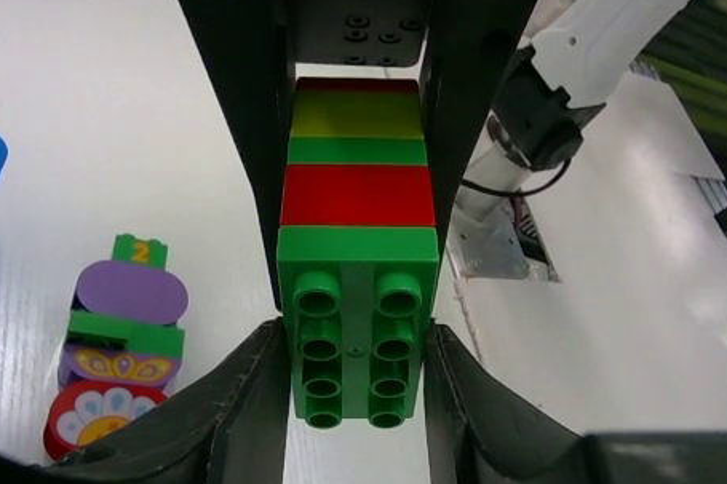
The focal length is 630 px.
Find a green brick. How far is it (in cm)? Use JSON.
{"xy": [357, 285], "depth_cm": 12.7}
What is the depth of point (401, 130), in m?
0.148
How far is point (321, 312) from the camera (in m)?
0.128
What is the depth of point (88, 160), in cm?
43.6
